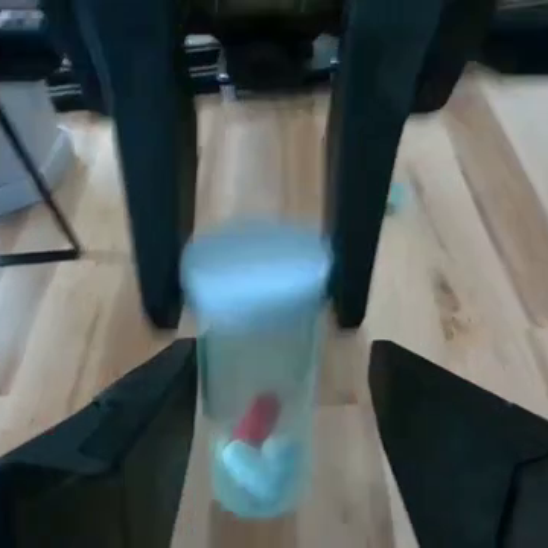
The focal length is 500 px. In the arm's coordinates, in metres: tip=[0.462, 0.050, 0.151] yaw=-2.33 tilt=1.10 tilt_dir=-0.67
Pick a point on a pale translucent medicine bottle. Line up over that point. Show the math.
Pale translucent medicine bottle: at (253, 411)
Spot straight below the gripper: (293, 364)
Gap right in the picture ≈ -0.008 m
Gap up in the picture ≈ -0.012 m
Picture right, in the arm's axes = (cos(yaw), sin(yaw)) = (cos(-2.33), sin(-2.33)) = (-0.688, -0.725)
Picture up, in the arm's axes = (-sin(yaw), cos(yaw)) = (0.725, -0.688)
Move = gap right × picture right + gap up × picture up = -0.008 × (-0.688, -0.725) + (-0.012) × (0.725, -0.688) = (-0.003, 0.014) m
New position = tip + move = (0.462, 0.050) + (-0.003, 0.014) = (0.459, 0.064) m
Distance to move = √((-0.003)² + 0.014²) = 0.014 m
Lined up already (within 0.02 m)? 0.014 < 0.02, so yes
